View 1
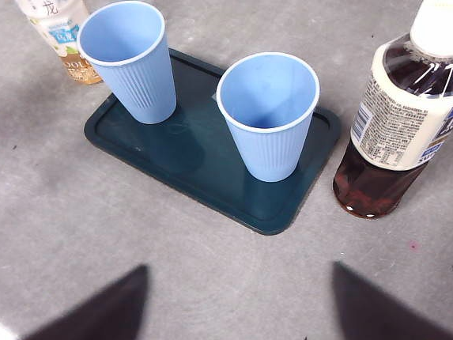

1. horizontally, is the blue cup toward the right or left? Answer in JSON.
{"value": "left"}
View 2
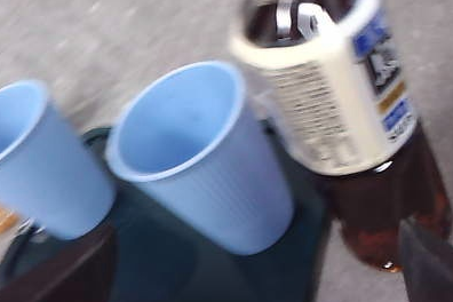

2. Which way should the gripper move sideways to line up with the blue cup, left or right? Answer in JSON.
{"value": "left"}
